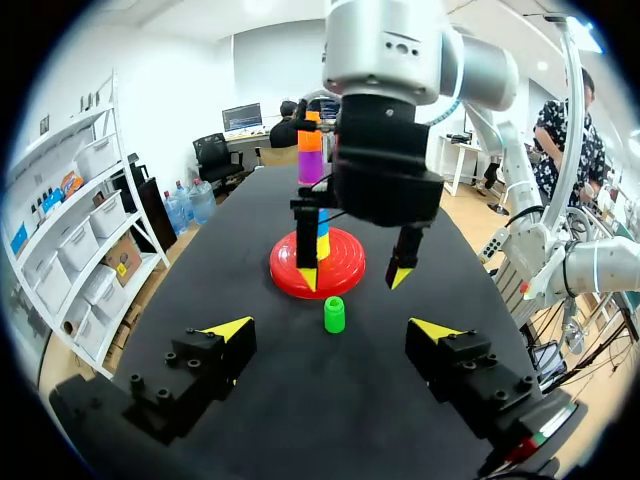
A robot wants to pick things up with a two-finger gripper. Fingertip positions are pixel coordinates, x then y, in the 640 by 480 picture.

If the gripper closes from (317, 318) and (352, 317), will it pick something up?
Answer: Yes

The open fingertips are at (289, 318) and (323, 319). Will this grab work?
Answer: No

